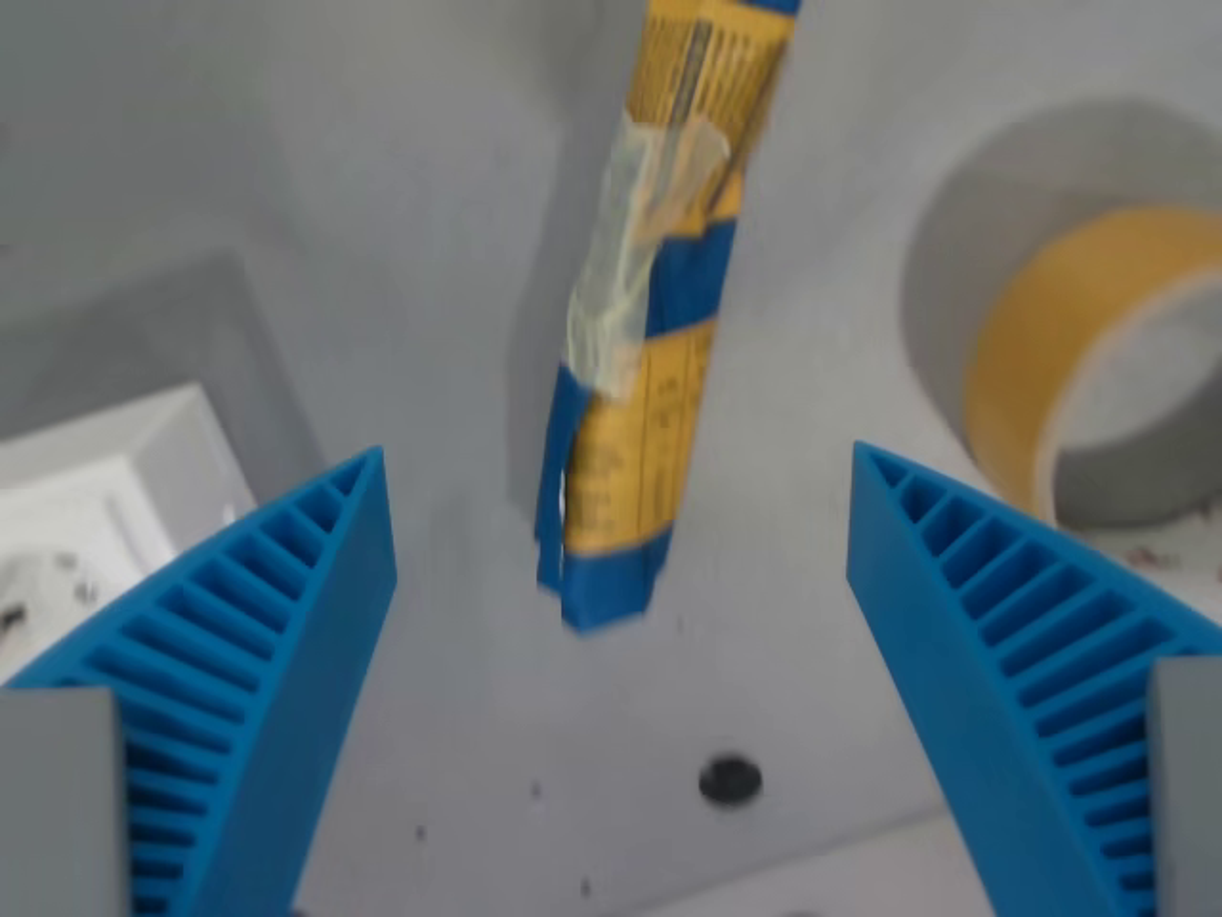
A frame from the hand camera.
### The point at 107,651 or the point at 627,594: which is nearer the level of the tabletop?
the point at 627,594

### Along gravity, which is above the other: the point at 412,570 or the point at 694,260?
the point at 694,260

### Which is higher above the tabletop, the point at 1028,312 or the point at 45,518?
the point at 45,518

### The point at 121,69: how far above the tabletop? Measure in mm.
0 mm

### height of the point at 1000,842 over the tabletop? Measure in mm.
184 mm

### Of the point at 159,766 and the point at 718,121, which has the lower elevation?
the point at 718,121

